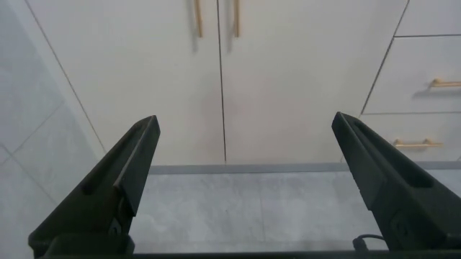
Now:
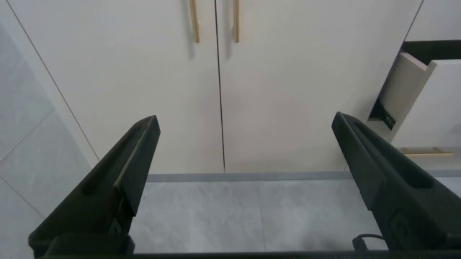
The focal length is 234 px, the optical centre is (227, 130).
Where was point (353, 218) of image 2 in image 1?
[349, 208]
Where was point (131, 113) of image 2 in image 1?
[137, 105]
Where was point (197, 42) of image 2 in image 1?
[200, 36]
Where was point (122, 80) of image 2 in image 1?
[129, 73]
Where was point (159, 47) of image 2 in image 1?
[164, 42]
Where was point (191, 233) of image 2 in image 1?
[194, 222]
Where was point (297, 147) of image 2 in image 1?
[295, 139]
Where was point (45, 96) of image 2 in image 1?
[56, 88]
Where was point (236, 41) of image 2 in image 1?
[237, 35]
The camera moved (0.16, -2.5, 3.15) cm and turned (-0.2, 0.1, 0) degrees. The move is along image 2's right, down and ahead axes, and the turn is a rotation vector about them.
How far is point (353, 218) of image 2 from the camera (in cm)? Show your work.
Same point in image 1: (349, 208)
Lens distortion: small
Corrected for the turn = (349, 208) rotated by (0.2, -0.1, 0) degrees = (348, 207)
Parallax in y = 207 - 218 = -11 px
Pixels from centre = 207 - 130 = 77 px
Depth = (focal length × move down - pixels from centre × move ahead) / parallax = (234 × (-2.5) - 77 × 3.15) / (-11) = (-585 - 242.55) / (-11) = -827.55 / (-11) = 75.2 cm
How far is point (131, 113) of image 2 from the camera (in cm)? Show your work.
Same point in image 1: (137, 105)
Lens distortion: small
Corrected for the turn = (137, 105) rotated by (0.2, -0.1, 0) degrees = (136, 104)
Parallax in y = 104 - 113 = -9 px, too small to triangulate
Depth ≈ 60.0 cm
